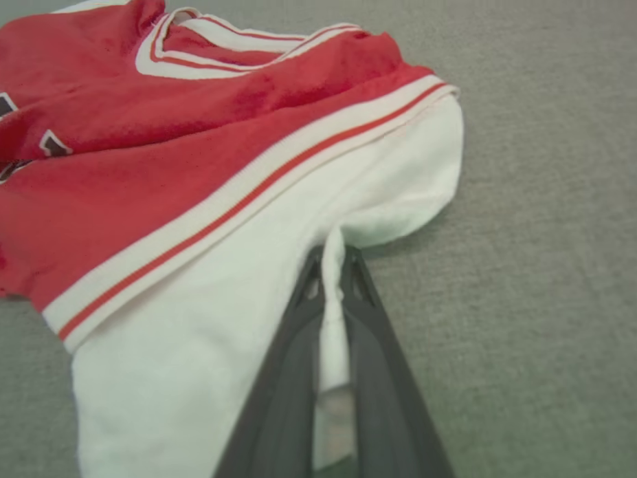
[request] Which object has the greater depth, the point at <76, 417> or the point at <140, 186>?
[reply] The point at <140, 186>
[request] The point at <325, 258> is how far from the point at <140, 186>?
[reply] Around 7.8cm
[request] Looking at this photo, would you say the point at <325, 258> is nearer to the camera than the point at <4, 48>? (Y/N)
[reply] Y
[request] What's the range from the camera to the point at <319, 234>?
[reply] Around 10.1cm
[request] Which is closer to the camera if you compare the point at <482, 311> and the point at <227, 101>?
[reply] The point at <482, 311>
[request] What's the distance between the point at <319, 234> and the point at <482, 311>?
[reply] Around 5.2cm
